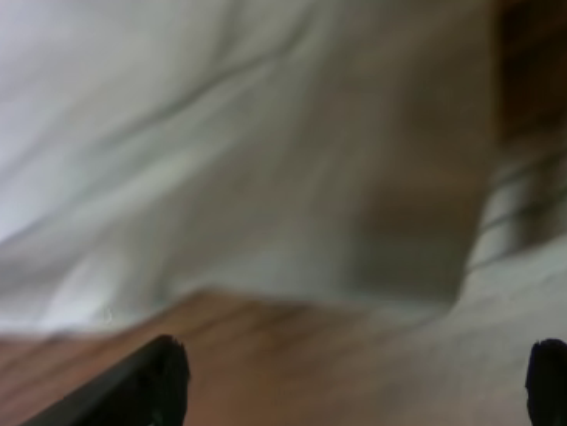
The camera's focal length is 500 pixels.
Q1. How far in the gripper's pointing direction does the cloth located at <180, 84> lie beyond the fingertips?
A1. approximately 3.6 cm

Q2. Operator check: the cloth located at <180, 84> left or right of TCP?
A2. left

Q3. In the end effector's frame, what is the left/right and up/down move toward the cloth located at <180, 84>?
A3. 3.8 cm left, then 4.5 cm up

